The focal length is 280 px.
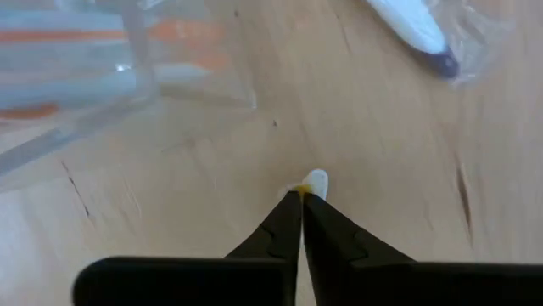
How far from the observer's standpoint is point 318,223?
78mm

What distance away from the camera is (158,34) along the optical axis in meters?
0.116

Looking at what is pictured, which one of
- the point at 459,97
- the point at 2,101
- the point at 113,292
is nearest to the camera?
the point at 113,292

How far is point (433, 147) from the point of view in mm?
110

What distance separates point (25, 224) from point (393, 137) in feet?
0.603

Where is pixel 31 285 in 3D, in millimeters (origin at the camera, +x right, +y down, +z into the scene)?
(-129, 69, 145)

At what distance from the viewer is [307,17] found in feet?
0.357

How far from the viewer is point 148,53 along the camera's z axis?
0.118 m

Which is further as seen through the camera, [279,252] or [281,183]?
[281,183]

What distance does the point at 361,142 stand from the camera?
4.47 inches

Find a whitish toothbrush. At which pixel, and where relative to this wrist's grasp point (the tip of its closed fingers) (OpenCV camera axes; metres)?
(316, 180), offset (0.008, -0.008, 0.009)

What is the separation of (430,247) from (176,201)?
0.114m

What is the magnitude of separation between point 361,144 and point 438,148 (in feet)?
0.099

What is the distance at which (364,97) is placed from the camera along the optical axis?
11.1cm

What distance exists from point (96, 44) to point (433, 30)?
14.0 centimetres

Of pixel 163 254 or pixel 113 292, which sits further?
pixel 163 254

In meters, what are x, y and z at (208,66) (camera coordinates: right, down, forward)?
(-0.028, -0.038, 0.116)

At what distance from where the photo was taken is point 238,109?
0.118 meters
